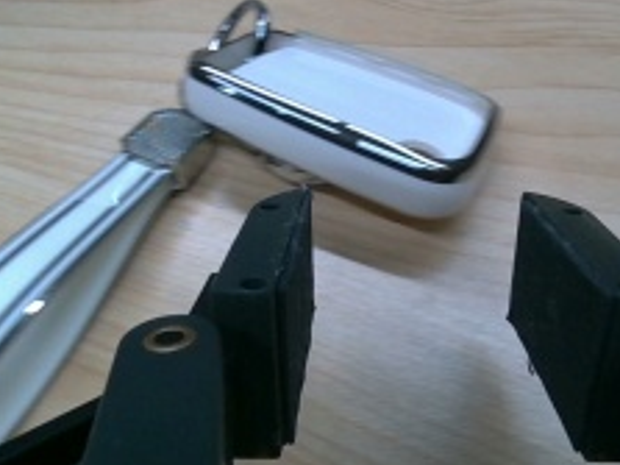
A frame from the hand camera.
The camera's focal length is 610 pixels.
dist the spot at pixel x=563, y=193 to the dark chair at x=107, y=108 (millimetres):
not in frame
